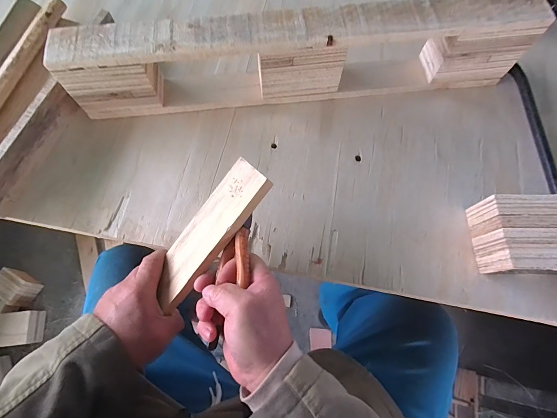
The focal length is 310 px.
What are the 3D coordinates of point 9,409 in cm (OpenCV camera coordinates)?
(-23.3, 17.3, 25.7)

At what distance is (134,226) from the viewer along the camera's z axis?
0.435 meters

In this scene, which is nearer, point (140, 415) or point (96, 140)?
point (140, 415)

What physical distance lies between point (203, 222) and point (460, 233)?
1.148 feet

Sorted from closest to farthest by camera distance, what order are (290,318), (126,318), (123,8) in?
1. (126,318)
2. (123,8)
3. (290,318)

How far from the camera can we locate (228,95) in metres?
0.512

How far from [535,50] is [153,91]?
24.83 inches

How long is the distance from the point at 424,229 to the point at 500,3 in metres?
0.318

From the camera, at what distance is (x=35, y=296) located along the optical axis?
0.976 metres

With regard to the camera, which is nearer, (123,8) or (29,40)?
(29,40)

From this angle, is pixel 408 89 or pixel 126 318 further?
pixel 408 89

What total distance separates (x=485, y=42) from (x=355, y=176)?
0.818 ft

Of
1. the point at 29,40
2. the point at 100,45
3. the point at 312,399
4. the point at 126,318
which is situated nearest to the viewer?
the point at 312,399

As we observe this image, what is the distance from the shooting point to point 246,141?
1.591 ft

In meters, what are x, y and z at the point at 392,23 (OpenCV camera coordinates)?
(0.149, -0.244, 0.417)

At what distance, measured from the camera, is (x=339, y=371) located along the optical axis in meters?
0.455

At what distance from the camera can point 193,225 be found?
0.377 metres

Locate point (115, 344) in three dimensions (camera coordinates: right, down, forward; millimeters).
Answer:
(-164, 136, 304)

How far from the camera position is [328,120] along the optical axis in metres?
0.500

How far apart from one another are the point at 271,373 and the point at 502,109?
52.8 cm

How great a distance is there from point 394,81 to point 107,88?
448 mm

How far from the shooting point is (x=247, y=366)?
27.9 centimetres

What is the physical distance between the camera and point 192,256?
35.4 cm
